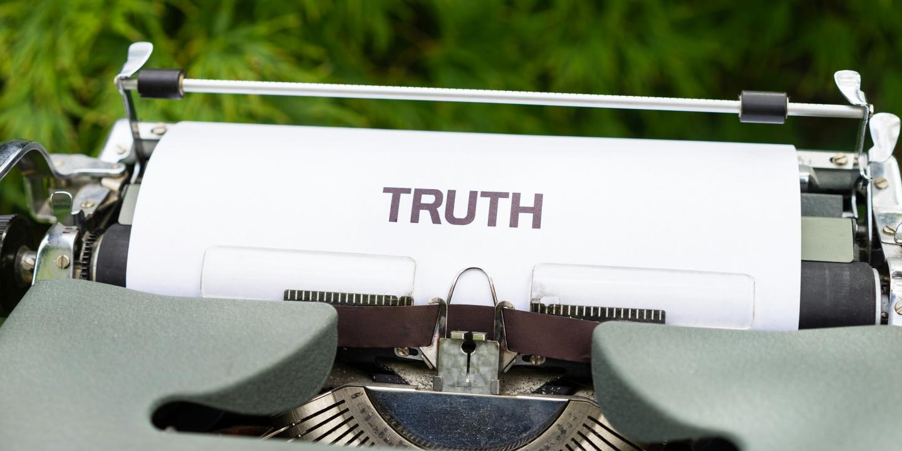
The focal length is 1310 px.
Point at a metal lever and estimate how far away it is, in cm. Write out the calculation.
Position in the image: (120, 79)
Edge pixels: (133, 42), (135, 156)
Span in the image = √((135 − 133)² + (156 − 42)²) = 114 px
Actual span ≈ 4.0 cm
Depth = focal length × actual span ÷ span in the image = 1310 × 4.0 ÷ 114 = 46.0 cm
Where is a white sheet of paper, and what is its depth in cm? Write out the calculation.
Position in the image: (565, 171)
Edge pixels: (141, 194), (799, 217)
Span in the image = √((799 − 141)² + (217 − 194)²) = 658 px
Actual span ≈ 20.7 cm
Depth = focal length × actual span ÷ span in the image = 1310 × 20.7 ÷ 658 = 41.2 cm
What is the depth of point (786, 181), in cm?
40.9
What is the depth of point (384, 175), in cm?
42.1
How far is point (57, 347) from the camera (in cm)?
36.7
